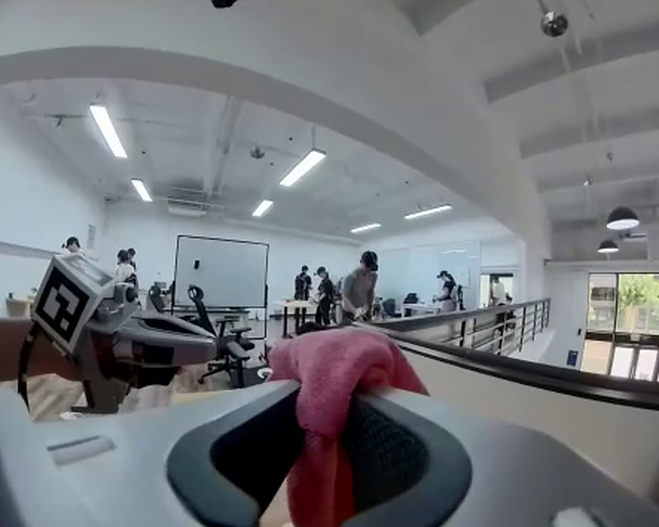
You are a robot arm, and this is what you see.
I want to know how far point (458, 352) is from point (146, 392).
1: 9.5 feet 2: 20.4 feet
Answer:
1
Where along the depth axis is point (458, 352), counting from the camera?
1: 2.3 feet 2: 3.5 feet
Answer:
1
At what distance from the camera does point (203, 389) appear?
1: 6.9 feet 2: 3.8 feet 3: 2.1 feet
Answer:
1
